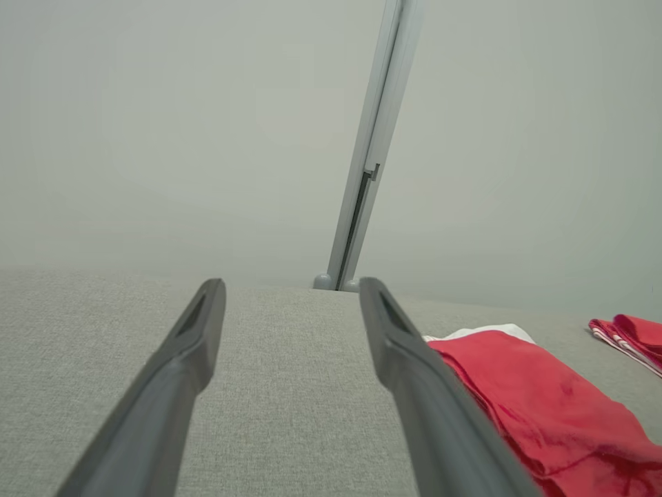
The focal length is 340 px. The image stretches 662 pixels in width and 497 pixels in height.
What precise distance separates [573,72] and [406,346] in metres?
0.83

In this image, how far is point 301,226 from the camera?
0.74 m

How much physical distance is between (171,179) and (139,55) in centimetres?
21.7

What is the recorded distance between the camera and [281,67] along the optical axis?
614mm

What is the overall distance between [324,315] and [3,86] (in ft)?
2.27

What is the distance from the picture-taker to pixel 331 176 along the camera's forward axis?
710 mm

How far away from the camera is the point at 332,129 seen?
0.67 metres

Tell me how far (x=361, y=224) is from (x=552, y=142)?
0.42 m

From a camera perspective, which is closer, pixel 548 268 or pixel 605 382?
pixel 605 382

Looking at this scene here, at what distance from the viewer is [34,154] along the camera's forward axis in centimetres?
58.9

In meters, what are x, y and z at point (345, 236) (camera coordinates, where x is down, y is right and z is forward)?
(-0.027, 0.032, 0.774)

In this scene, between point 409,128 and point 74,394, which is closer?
point 74,394

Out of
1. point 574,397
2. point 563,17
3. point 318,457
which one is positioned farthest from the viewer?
point 563,17

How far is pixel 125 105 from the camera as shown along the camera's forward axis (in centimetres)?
58.9

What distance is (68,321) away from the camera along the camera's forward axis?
29.0 cm

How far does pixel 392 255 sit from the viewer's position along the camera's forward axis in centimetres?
79.2

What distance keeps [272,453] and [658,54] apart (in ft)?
3.19

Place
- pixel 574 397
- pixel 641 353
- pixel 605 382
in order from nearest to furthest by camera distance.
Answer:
pixel 574 397, pixel 605 382, pixel 641 353

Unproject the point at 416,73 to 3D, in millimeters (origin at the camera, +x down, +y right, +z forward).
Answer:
(-321, 156, 646)

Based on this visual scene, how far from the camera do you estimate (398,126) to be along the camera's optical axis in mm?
679

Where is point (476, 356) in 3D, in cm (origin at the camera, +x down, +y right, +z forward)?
(8.8, 11.8, 28.1)

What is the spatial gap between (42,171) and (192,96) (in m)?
0.33

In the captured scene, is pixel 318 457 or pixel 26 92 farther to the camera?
pixel 26 92
